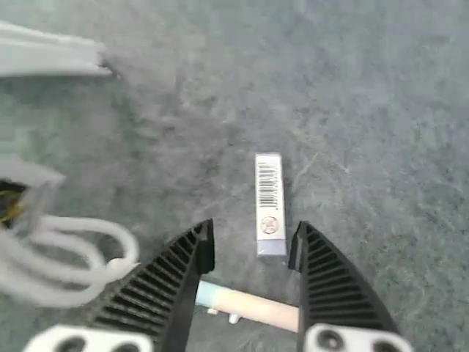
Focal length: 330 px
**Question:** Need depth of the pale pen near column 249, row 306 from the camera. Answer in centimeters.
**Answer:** around 18.2 cm

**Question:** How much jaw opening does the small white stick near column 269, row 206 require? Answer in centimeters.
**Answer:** around 1.7 cm

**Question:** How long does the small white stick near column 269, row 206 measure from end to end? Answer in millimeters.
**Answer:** around 64 mm

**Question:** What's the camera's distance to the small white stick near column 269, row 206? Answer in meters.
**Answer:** around 0.202 m

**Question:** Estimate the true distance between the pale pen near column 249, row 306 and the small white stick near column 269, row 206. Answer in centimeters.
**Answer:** around 5.8 cm

